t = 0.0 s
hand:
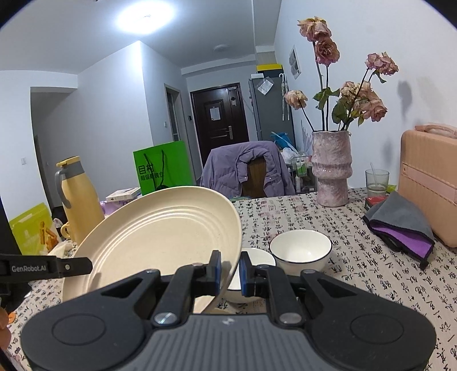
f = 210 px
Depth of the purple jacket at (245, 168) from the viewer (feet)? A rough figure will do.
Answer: 4 feet
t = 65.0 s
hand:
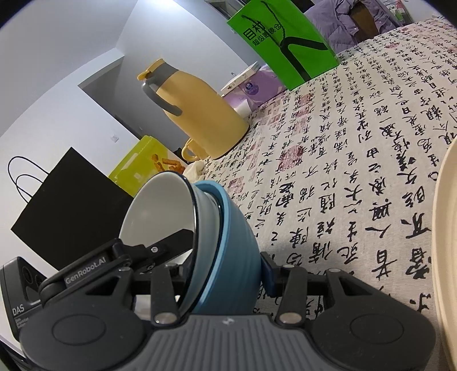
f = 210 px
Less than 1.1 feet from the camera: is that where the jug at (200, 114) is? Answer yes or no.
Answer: No
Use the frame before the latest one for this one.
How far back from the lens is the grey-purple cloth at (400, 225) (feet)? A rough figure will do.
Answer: 1 foot
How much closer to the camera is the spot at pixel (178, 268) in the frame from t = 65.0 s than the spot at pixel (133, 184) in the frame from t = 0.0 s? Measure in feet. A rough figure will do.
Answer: 10 feet
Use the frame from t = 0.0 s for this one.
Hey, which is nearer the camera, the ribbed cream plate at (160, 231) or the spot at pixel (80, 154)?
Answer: The ribbed cream plate at (160, 231)
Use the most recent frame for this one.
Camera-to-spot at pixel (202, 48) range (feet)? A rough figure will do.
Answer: 8 feet
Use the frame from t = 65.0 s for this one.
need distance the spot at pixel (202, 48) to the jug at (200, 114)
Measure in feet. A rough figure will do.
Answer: 9 feet
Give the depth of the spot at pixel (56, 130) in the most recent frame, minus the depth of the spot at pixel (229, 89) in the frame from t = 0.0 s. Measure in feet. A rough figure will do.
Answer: -8 feet
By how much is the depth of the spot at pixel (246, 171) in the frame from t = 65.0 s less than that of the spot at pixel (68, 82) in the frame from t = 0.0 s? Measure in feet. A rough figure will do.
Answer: 6 feet
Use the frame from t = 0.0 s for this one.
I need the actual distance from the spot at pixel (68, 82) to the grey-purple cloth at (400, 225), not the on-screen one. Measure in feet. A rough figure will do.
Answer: 14 feet
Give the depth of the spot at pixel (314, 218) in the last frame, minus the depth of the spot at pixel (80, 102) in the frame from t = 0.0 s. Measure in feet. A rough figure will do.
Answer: -8 feet
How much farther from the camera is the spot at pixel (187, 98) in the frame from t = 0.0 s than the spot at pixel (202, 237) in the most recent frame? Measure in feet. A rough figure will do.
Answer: 14 feet
